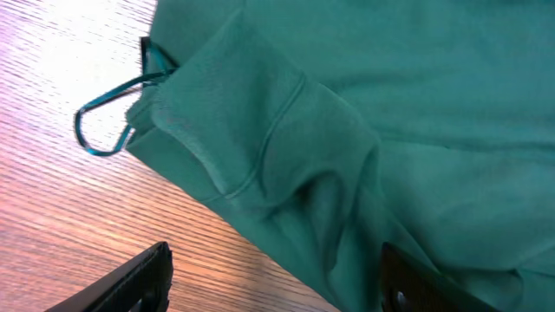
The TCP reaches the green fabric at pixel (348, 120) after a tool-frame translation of 4.0 centimeters to the right, 2.2 centimeters up and 7.9 centimeters forward.
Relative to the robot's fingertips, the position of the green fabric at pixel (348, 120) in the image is higher.
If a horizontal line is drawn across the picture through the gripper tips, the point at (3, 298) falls below it.
